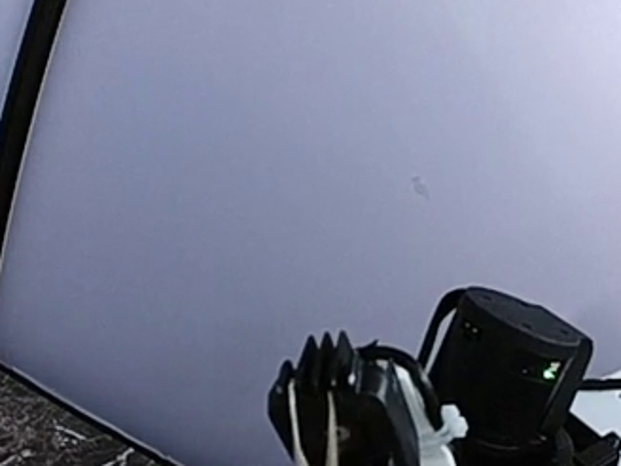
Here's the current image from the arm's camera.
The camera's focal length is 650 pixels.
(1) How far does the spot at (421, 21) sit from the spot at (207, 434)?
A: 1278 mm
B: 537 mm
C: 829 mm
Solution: B
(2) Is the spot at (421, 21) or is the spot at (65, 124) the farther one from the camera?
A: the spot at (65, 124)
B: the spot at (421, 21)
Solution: A
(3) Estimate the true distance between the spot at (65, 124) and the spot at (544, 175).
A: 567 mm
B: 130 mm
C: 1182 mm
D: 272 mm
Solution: A
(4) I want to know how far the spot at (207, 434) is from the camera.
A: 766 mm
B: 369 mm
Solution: A
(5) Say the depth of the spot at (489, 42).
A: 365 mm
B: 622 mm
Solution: B
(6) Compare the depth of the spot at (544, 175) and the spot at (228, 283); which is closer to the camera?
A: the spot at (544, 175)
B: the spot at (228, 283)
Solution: A
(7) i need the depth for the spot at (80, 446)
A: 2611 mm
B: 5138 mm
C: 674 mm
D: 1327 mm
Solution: C
